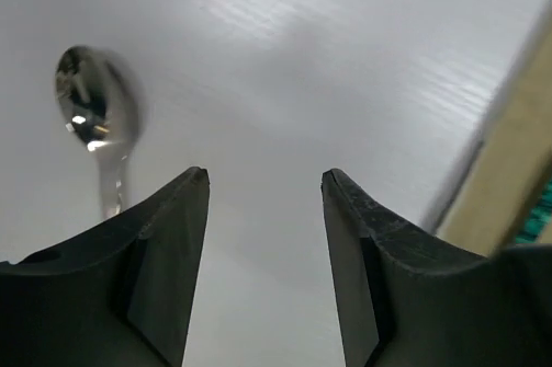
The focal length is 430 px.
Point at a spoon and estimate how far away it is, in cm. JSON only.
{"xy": [97, 104], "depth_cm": 22.7}
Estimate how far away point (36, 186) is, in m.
0.247
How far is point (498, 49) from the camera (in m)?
0.227
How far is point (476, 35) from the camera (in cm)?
22.6
